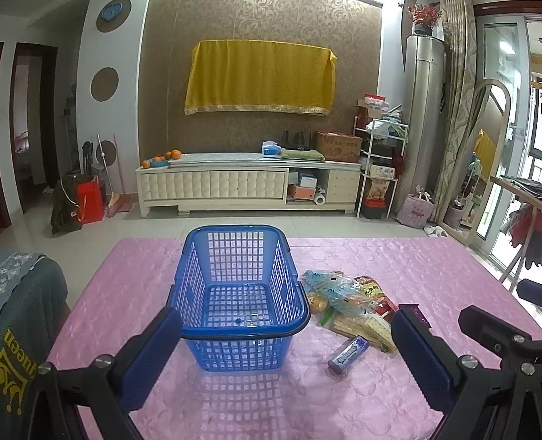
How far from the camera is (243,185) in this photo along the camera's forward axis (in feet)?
5.685

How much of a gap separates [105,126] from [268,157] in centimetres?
143.9

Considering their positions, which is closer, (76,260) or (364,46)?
(76,260)

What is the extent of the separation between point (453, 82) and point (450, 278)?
75.55 inches

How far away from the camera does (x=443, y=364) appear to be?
0.055 metres

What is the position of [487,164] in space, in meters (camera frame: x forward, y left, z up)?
(2.040, -2.559, 0.733)

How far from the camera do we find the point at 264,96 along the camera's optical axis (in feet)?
5.653

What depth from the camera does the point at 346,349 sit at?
33.2cm

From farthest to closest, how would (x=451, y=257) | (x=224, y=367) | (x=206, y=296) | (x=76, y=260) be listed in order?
(x=76, y=260) → (x=451, y=257) → (x=206, y=296) → (x=224, y=367)

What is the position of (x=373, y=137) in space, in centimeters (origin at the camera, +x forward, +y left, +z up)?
(164.2, -74.4, 62.5)

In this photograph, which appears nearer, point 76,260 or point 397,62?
point 76,260

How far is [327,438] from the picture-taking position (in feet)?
0.701

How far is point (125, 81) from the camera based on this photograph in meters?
1.538

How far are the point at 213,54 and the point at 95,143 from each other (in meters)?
1.239

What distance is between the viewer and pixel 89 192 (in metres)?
1.526

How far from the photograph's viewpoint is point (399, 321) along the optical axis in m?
0.088

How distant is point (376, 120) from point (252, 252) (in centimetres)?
159.8

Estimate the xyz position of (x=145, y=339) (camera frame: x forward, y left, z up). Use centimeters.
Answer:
(7.7, 4.8, -4.4)

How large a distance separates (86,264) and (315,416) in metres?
1.478

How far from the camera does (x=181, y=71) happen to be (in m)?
1.610

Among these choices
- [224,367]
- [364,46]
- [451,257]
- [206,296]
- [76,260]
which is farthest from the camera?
[364,46]

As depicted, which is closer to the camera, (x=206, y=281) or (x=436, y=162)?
(x=206, y=281)

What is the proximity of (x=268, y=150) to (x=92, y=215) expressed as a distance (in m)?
1.484
